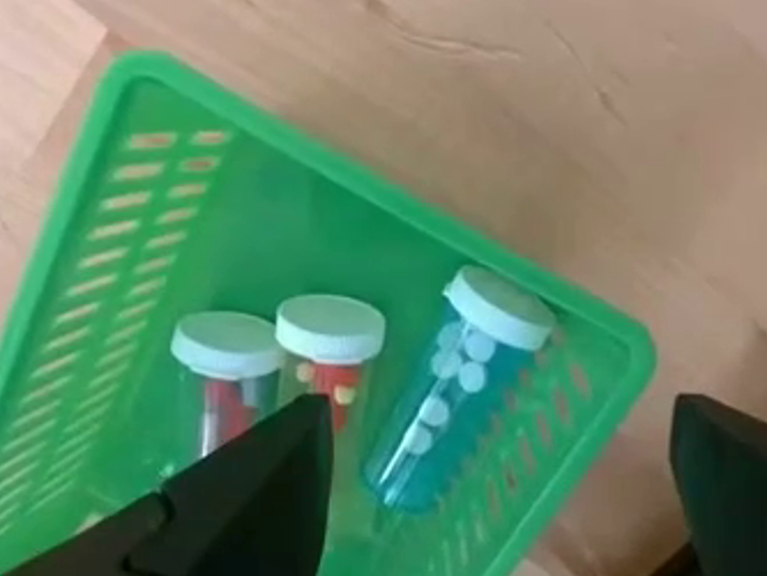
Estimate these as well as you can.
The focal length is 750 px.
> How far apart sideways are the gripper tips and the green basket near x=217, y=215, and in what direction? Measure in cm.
6.8 left
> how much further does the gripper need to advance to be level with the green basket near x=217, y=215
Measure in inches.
3.6
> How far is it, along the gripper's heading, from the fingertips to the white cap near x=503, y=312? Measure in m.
0.064
